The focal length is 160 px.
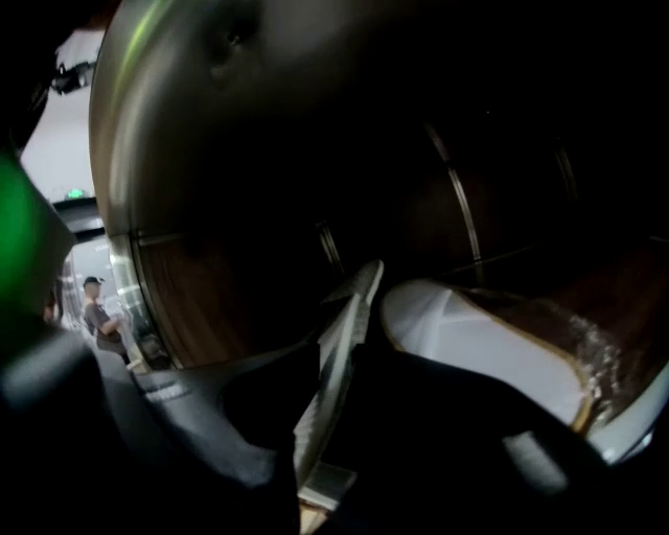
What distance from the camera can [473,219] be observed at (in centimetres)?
29.3

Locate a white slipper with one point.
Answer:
(491, 350)

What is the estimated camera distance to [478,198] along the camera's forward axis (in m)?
0.277
